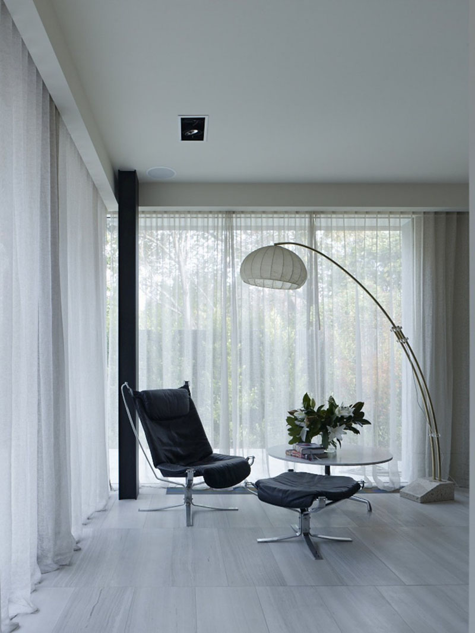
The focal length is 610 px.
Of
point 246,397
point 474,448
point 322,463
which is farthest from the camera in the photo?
point 246,397

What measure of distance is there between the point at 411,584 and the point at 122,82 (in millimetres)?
3188

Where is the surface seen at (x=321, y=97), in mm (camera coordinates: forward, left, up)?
(3734, -516, 1344)

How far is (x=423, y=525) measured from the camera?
14.2 feet

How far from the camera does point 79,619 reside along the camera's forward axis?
276cm

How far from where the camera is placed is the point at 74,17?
9.16 ft

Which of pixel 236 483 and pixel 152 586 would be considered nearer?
pixel 152 586

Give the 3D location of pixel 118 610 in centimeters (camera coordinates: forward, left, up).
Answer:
(286, 56, -138)

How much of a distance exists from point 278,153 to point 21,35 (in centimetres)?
258

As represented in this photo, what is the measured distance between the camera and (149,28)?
9.54 feet

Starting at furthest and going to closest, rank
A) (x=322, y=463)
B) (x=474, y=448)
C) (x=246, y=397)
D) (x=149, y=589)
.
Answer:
(x=246, y=397) → (x=322, y=463) → (x=149, y=589) → (x=474, y=448)

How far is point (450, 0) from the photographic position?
269cm

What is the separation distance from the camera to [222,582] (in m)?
3.22

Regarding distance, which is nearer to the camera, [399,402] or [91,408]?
[91,408]

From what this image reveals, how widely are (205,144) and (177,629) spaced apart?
3253 mm

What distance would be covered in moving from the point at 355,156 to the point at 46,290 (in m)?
2.80

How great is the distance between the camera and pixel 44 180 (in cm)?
322

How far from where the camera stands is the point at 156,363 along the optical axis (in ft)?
18.6

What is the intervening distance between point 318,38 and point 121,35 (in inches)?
38.2

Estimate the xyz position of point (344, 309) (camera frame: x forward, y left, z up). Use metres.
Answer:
(5.83, -1.02, 0.07)

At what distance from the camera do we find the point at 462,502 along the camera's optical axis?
506cm

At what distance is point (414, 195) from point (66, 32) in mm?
3708

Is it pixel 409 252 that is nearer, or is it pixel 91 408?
pixel 91 408
